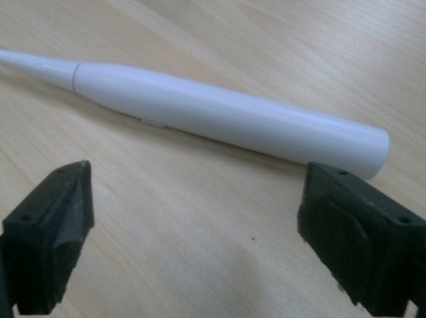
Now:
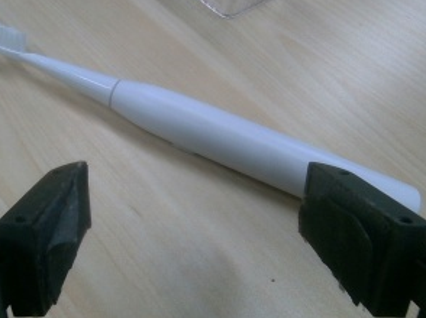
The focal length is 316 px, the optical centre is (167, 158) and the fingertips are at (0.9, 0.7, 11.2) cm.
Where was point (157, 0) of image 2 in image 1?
out of view
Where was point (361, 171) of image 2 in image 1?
[329, 121]
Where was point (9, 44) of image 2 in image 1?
out of view
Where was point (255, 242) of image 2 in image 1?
[233, 204]
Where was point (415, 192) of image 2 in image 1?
[383, 134]
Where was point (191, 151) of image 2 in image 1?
[162, 124]
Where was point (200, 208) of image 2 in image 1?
[174, 178]
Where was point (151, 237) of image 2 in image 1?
[127, 212]
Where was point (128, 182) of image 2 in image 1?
[100, 162]
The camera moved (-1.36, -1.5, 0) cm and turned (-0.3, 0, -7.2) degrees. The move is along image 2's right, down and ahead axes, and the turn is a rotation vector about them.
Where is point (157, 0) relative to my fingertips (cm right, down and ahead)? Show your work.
In image 1: out of view, so can't triangulate
Depth ~ 22.6 cm
Right of the camera = (x - centre x) * depth / focal length = (157 - 167) * 22.6 / 316 = -0.7 cm
Down from the camera = (y - centre y) * depth / focal length = (0 - 158) * 22.6 / 316 = -11.3 cm
Offset = (right, down, depth) - fingertips = (-0.7, -11.3, 22.6) - (0.9, 0.7, 11.2) = (-1.6, -12.0, 11.4) cm
Between the fingers? no
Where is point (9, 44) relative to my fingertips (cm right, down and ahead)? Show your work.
In image 1: out of view, so can't triangulate
Depth ~ 17.1 cm
Right of the camera = (x - centre x) * depth / focal length = (9 - 167) * 17.1 / 316 = -8.6 cm
Down from the camera = (y - centre y) * depth / focal length = (44 - 158) * 17.1 / 316 = -6.2 cm
Offset = (right, down, depth) - fingertips = (-8.6, -6.2, 17.1) - (0.9, 0.7, 11.2) = (-9.5, -6.9, 5.9) cm
Between the fingers? no
